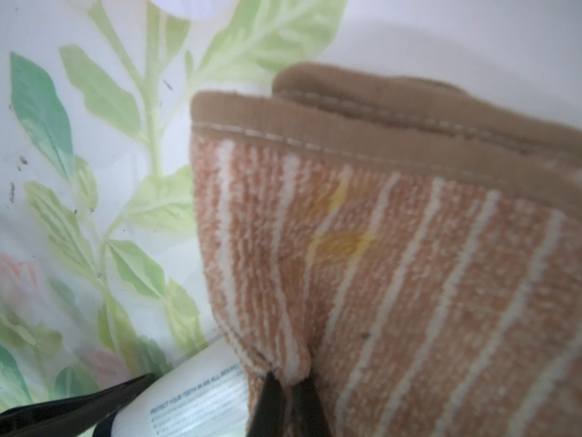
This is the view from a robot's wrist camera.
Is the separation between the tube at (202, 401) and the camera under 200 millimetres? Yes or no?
Yes.

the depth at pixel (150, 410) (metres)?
0.115 metres.

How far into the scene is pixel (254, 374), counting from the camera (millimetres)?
79 millimetres.

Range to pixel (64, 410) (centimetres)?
11.9 centimetres.

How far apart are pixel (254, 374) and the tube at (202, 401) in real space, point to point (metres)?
0.051 metres.

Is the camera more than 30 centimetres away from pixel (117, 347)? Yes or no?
No.

